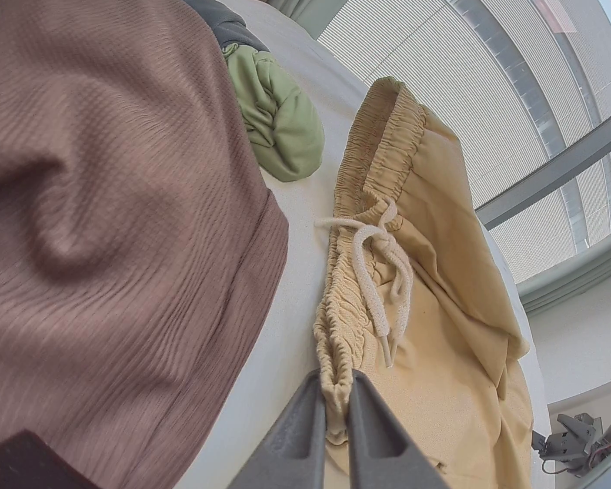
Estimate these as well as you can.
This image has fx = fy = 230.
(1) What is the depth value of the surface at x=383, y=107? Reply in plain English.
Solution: The z-distance from the camera to the surface at x=383, y=107 is 6.5 in.
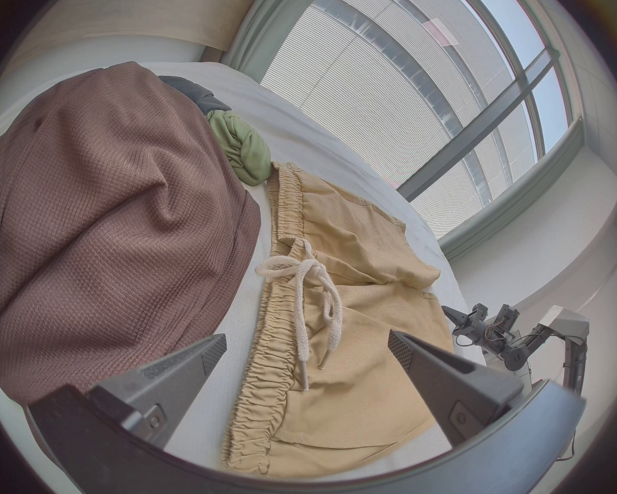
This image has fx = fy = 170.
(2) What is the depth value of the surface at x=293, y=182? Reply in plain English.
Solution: The z-distance from the camera to the surface at x=293, y=182 is 8.3 in.
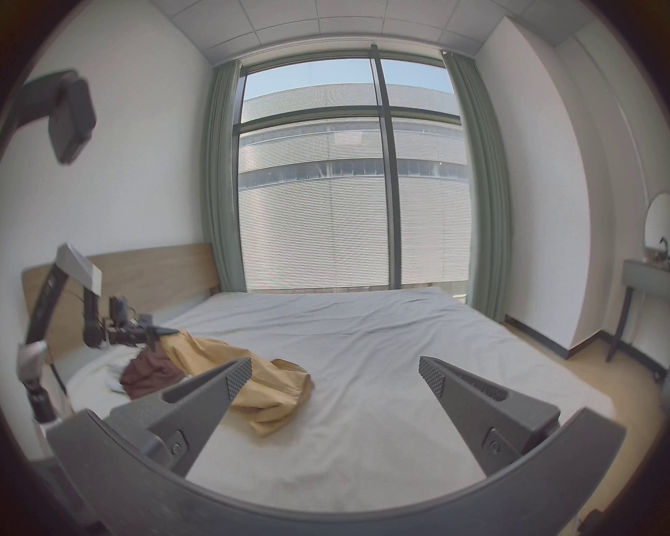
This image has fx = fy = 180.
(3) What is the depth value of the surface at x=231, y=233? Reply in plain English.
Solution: The z-distance from the camera to the surface at x=231, y=233 is 56.3 in.
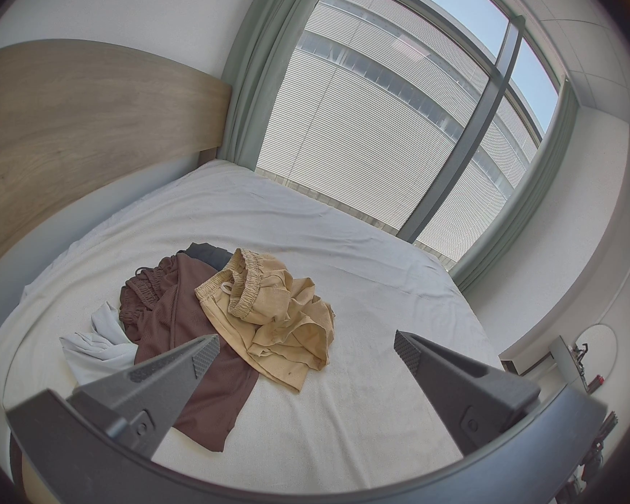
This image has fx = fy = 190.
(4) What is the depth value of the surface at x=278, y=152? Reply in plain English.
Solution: The z-distance from the camera to the surface at x=278, y=152 is 46.6 in.
